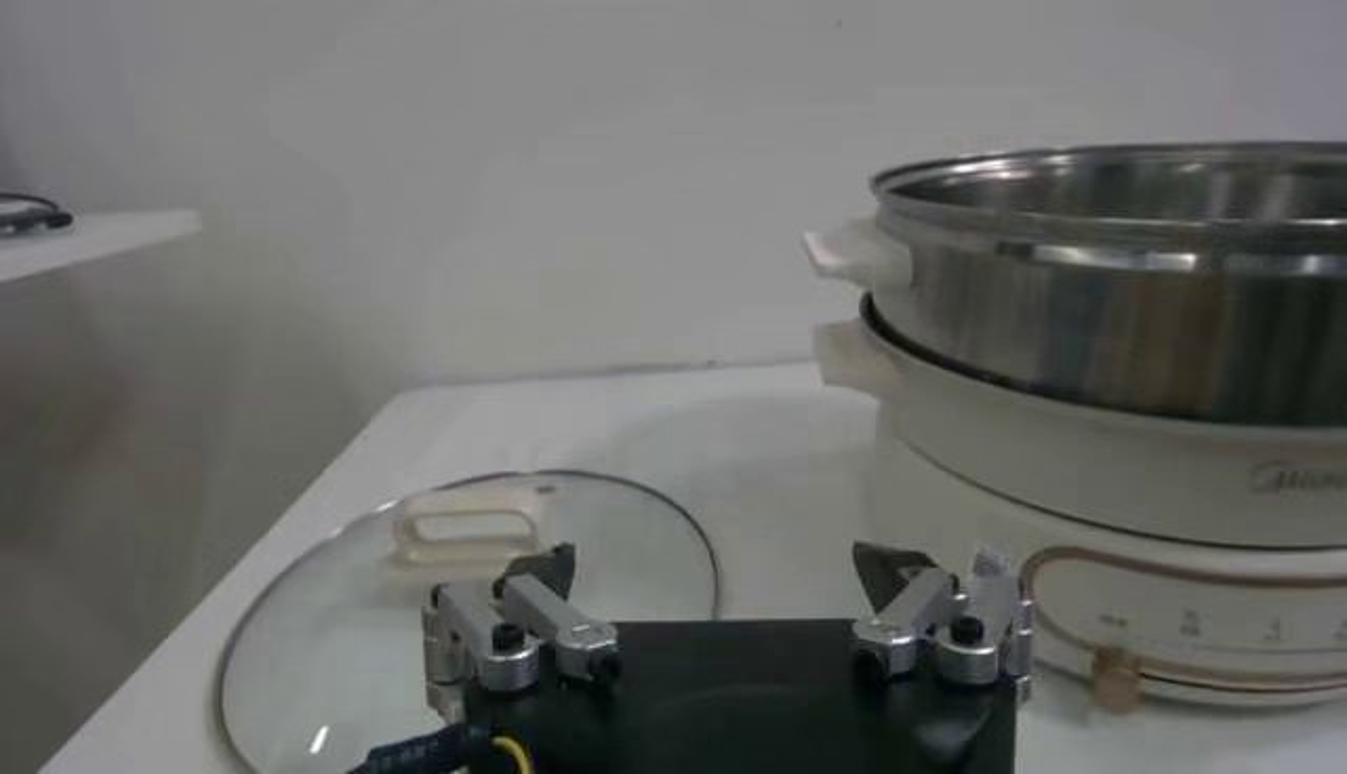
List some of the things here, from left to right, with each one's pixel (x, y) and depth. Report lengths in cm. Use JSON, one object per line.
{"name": "black cable", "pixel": [43, 213], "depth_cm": 51.4}
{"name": "white wall shelf", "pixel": [91, 236], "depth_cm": 48.2}
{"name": "glass pot lid", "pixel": [325, 667], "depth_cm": 37.5}
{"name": "white electric cooker", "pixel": [1156, 556], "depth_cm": 27.5}
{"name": "stainless steel steamer pot", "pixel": [1198, 282], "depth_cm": 23.3}

